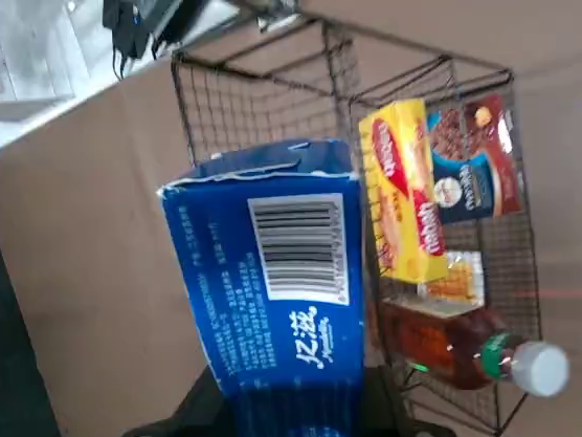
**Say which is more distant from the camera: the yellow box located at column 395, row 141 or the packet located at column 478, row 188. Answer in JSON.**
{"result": "packet"}

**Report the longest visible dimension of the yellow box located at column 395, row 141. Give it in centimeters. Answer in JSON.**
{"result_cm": 19.5}

